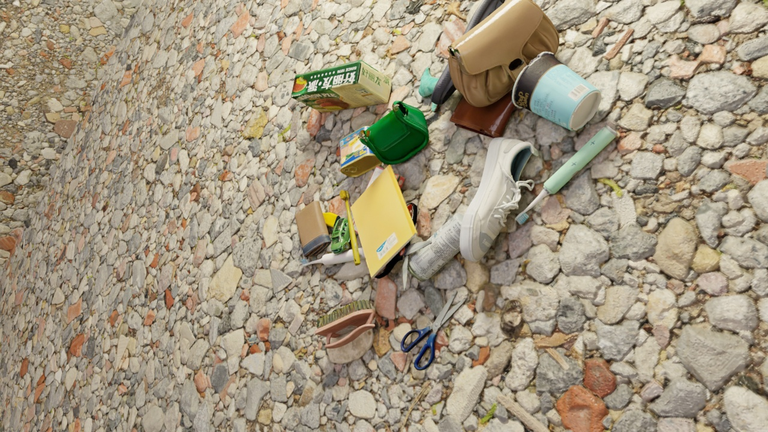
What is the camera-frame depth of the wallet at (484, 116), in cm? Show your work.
Edges: (452, 115), (511, 115)
Actual span across the view ≈ 11.8 cm
Apparent span = 511 − 452 = 59 px
Focal length ≈ 550 px
Depth = focal length × actual span ÷ apparent span = 550 × 11.8 ÷ 59 = 110.0 cm
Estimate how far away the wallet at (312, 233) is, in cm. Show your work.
Edges: (306, 205), (318, 254)
Actual span across the view ≈ 12.2 cm
Apparent span = √((318 − 306)² + (254 − 205)²) = 50 px
Depth = focal length × actual span ÷ apparent span = 550 × 12.2 ÷ 50 = 134.2 cm
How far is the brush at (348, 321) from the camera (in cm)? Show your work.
Edges: (317, 335), (373, 305)
Actual span across the view ≈ 13.5 cm
Apparent span = √((373 − 317)² + (335 − 305)²) = 64 px
Depth = focal length × actual span ÷ apparent span = 550 × 13.5 ÷ 64 = 116.0 cm
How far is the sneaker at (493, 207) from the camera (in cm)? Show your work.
Edges: (519, 139), (474, 262)
Actual span across the view ≈ 23.5 cm
Apparent span = √((519 − 474)² + (262 − 139)²) = 131 px
Depth = focal length × actual span ÷ apparent span = 550 × 23.5 ÷ 131 = 98.7 cm
